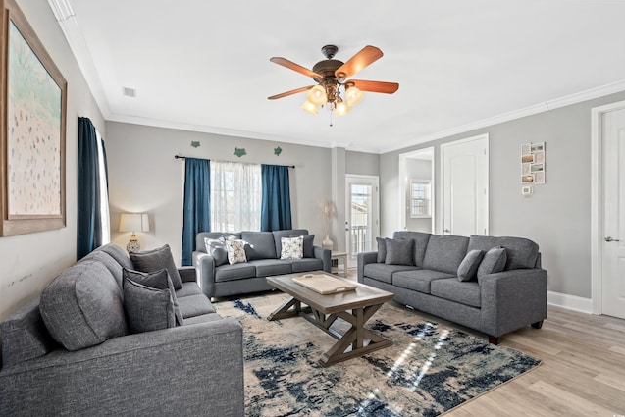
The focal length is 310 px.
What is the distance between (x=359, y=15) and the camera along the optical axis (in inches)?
86.1

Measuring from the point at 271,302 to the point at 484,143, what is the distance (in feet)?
13.1

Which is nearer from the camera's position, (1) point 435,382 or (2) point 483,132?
(1) point 435,382

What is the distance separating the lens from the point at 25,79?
154cm

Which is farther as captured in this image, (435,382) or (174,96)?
(174,96)

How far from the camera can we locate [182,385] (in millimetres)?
1455

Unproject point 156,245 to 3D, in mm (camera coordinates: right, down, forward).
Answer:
(-2403, 575, 4738)

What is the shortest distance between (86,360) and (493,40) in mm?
3383

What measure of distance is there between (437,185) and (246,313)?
394 centimetres

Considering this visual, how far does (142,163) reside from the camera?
4652mm

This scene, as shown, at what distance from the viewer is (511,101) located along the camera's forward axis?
3926 millimetres

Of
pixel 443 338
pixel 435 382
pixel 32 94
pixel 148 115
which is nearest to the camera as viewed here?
pixel 32 94

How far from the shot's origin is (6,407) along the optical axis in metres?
1.19

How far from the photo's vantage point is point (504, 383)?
218cm

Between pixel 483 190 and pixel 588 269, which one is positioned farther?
pixel 483 190

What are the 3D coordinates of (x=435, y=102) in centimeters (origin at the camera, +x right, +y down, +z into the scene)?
(158, -136, 395)

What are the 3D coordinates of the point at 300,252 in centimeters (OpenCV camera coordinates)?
(-19, 72, 501)

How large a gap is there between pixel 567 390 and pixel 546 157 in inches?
120

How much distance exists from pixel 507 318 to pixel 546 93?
2.73 m

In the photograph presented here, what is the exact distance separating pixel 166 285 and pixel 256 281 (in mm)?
2418

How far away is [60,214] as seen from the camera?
6.94ft

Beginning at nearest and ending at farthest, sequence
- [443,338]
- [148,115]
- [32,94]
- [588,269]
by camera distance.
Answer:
[32,94] → [443,338] → [588,269] → [148,115]

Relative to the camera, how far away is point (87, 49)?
2.63 metres
